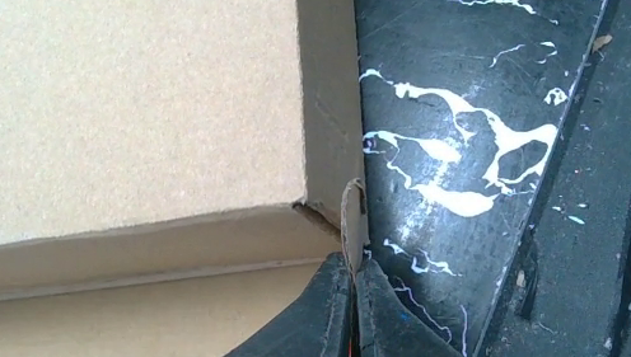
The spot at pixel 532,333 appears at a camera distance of 16.7 centimetres.
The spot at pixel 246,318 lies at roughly 18.8 centimetres from the camera.
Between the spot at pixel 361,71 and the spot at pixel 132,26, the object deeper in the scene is the spot at pixel 361,71.
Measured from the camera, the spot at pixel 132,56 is 16.0 centimetres away.
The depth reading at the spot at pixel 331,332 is 9.2 centimetres.
